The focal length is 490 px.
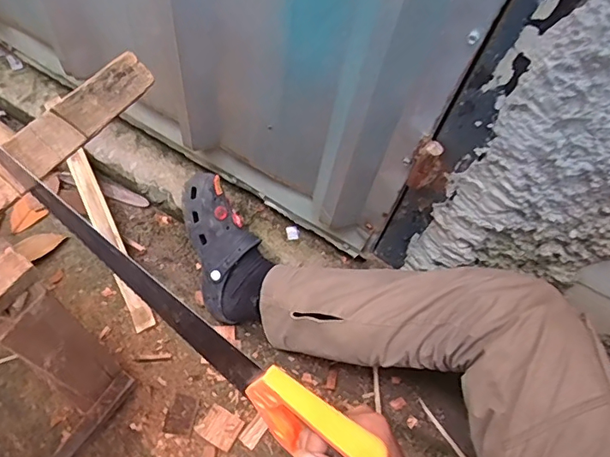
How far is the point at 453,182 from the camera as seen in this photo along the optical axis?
59.1 centimetres

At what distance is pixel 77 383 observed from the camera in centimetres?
59.2

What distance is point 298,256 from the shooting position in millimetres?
840

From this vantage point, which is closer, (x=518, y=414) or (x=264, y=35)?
(x=518, y=414)

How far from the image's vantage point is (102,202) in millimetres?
862

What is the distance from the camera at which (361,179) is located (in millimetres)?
668

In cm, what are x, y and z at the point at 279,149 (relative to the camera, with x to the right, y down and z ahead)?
(-3.7, -11.5, 71.7)

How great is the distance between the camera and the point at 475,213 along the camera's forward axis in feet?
1.975

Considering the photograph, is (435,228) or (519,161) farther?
(435,228)

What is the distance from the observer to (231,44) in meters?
0.611

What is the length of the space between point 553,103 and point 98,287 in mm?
729

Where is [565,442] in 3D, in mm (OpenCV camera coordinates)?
(245, 201, 463)

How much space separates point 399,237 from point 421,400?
27.9cm

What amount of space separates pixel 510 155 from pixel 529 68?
100 mm

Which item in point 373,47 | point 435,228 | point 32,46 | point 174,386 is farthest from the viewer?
point 32,46

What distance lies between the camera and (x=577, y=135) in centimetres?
45.7

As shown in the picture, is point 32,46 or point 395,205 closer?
point 395,205

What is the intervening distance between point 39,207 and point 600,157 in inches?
34.23

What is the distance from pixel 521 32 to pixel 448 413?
1.926ft

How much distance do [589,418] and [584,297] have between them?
215 millimetres

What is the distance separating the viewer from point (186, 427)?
0.735 meters

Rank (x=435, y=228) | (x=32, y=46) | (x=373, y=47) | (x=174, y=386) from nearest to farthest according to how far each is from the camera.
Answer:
(x=373, y=47) → (x=435, y=228) → (x=174, y=386) → (x=32, y=46)

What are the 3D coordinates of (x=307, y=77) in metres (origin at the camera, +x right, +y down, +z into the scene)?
(0.003, -0.182, 0.596)
